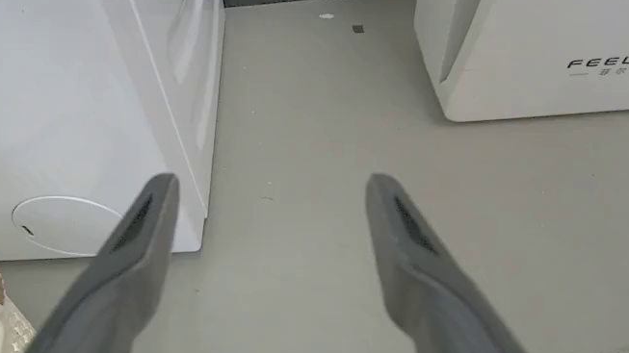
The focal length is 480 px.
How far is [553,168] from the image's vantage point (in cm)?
59.1

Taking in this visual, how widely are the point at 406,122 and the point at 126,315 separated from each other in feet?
1.952

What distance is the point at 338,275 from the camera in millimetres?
510

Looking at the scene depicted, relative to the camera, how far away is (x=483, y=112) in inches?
24.01

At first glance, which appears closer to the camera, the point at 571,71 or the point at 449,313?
the point at 449,313

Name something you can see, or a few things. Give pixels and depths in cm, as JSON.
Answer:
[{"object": "washing machine", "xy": [35, 60], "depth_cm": 28.4}]

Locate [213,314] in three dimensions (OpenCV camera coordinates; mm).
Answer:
(-103, 140, 481)

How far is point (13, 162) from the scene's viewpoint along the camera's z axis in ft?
1.170

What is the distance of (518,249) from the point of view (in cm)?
52.8

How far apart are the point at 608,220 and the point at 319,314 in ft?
1.086

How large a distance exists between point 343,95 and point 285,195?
19.3cm

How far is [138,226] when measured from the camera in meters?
0.092

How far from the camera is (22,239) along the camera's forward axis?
448 mm

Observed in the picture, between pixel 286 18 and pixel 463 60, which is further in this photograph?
pixel 286 18

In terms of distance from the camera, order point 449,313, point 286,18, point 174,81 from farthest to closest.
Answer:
point 286,18, point 174,81, point 449,313

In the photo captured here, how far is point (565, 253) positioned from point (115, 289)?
21.25 inches

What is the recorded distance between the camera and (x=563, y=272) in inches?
20.12

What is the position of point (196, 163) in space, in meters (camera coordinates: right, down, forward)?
(-0.121, -0.013, 0.476)
